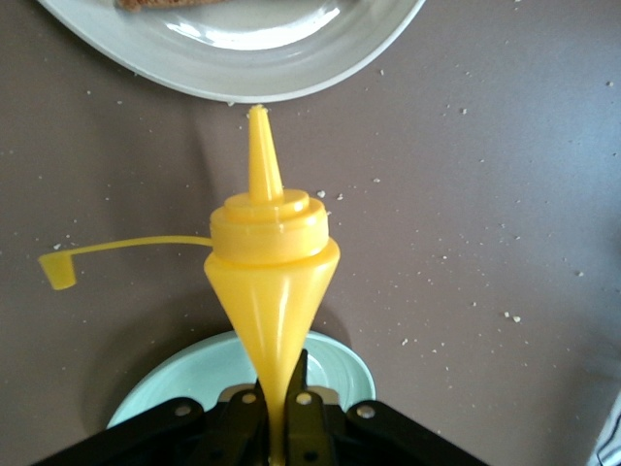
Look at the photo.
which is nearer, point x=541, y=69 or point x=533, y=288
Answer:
Point x=541, y=69
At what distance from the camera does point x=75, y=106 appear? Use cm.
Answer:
17.5 cm
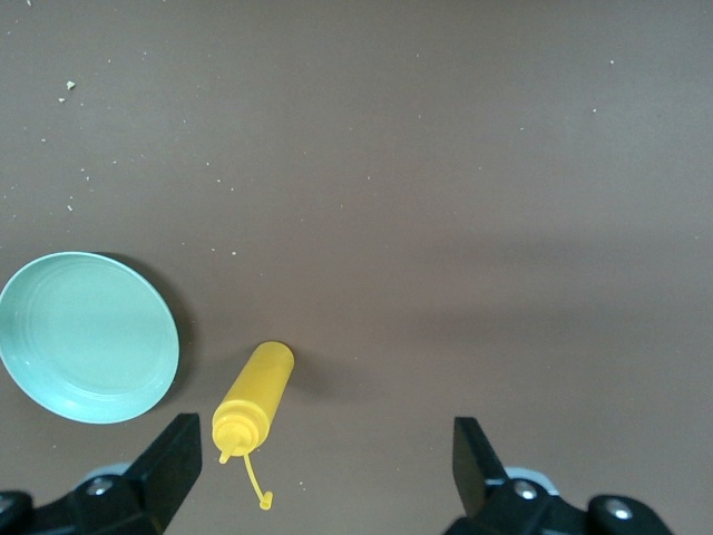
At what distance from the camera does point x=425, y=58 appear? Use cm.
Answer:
41.3 cm
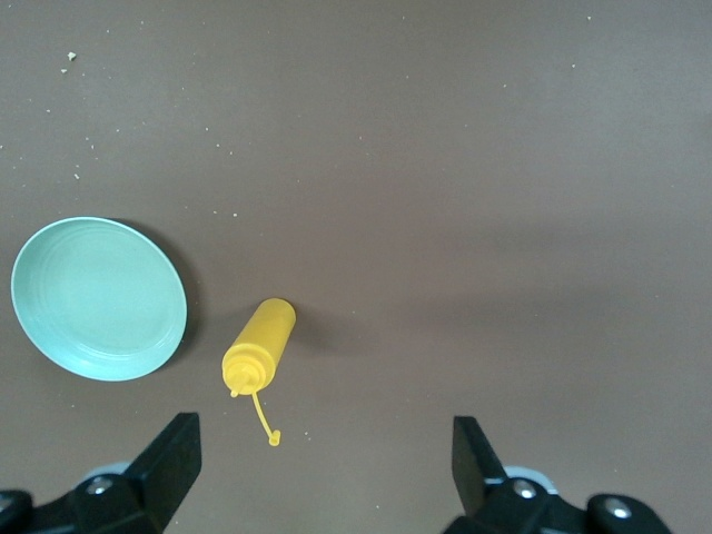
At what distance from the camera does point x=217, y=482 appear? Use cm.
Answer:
58.2 cm
